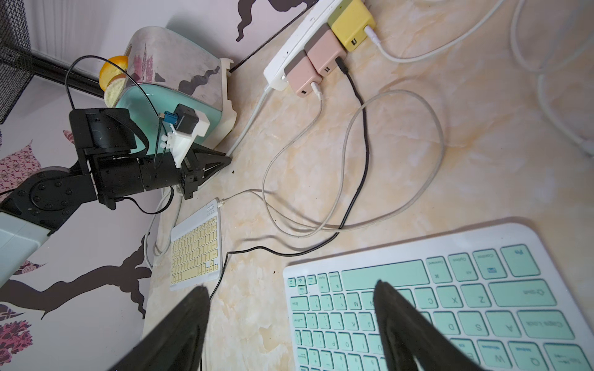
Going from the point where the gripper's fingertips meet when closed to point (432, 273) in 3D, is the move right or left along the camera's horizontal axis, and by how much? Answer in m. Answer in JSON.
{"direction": "right", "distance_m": 0.125}

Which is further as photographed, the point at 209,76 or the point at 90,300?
the point at 90,300

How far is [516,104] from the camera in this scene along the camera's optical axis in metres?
0.168

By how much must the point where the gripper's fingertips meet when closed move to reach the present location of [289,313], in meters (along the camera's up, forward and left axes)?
(-0.117, 0.182, 0.001)

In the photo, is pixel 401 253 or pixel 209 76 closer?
pixel 401 253

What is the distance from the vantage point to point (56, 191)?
28.2cm

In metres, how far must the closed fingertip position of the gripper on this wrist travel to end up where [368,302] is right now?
0.157

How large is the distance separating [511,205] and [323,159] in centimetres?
18.4

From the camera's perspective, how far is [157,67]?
367mm

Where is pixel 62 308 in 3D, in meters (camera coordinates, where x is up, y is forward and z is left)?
(-0.330, 0.564, 0.618)

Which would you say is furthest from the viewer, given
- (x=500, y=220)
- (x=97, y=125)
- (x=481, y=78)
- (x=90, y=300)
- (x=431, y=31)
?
(x=90, y=300)

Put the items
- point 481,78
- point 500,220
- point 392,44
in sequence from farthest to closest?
point 392,44, point 481,78, point 500,220

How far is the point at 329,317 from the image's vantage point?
0.785 ft

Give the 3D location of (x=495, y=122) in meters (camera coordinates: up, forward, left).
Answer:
(0.044, 0.175, -0.174)

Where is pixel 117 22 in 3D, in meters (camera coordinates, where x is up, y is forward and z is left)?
(0.321, 0.458, 0.382)

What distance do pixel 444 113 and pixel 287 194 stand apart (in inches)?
8.39

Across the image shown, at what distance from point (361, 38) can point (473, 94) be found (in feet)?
0.482

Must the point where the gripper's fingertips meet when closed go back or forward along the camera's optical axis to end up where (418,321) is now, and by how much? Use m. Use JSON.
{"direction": "back", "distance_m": 0.022}

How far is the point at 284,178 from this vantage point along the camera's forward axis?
33.3 centimetres

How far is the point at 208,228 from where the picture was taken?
459 millimetres

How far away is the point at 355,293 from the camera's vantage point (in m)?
0.223

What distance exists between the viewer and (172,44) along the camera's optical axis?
15.75 inches

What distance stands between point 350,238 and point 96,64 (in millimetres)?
786

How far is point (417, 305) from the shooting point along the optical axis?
0.610 feet

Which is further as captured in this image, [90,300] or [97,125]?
[90,300]

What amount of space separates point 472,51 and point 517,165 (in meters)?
0.108

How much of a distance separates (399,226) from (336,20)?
24.9cm
